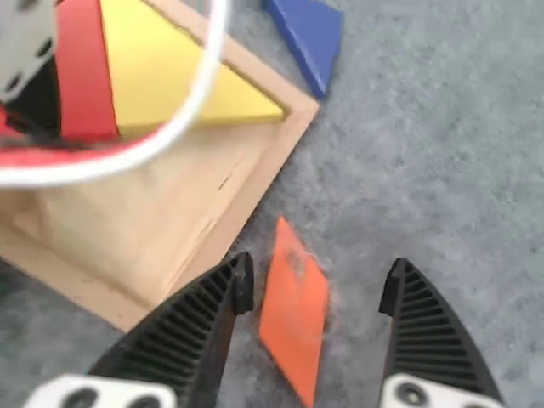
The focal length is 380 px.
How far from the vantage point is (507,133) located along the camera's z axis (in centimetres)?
21.8

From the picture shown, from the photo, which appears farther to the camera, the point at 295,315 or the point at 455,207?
the point at 455,207

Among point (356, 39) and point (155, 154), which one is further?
point (356, 39)

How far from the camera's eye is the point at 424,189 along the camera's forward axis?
19.4cm

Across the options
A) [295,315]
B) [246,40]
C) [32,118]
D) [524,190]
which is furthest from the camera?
[524,190]

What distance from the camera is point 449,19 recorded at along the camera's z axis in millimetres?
222

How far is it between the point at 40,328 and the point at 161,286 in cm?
4.3

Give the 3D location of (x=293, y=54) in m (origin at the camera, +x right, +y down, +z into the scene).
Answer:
(0.006, -0.072, 0.186)

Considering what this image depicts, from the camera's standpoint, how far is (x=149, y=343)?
0.283 ft

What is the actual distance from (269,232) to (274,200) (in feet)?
0.05

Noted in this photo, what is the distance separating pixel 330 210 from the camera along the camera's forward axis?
17.6 centimetres

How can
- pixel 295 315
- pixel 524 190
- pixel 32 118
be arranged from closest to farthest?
pixel 32 118 < pixel 295 315 < pixel 524 190

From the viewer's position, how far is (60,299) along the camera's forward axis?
0.461ft

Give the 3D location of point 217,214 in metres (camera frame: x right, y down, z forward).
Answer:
(-0.027, 0.004, 0.160)

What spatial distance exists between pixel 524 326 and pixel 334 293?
0.350ft

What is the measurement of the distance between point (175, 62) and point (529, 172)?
0.20 meters

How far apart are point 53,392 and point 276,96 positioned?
137 mm

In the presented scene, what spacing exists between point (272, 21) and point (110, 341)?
15.9cm

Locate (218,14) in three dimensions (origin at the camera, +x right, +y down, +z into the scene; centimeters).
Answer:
(-2.9, -8.8, 17.9)

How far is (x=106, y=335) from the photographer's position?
14.2 cm

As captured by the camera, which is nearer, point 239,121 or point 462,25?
point 239,121

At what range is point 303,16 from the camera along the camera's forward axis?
18.3 centimetres

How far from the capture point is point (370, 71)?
199mm
